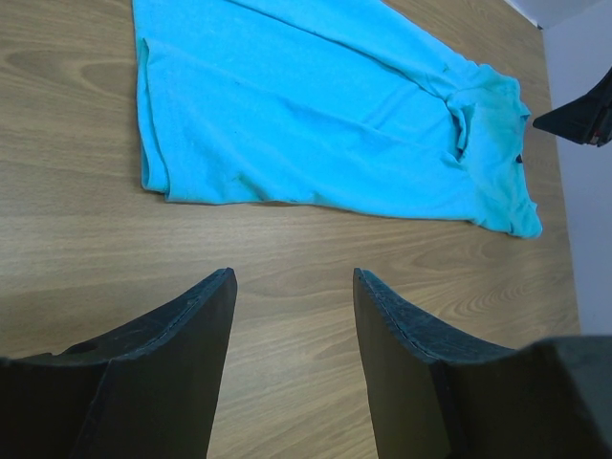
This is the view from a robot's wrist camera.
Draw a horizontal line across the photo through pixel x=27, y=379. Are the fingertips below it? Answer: no
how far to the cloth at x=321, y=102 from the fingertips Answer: about 246 mm
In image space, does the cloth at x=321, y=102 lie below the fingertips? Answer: no
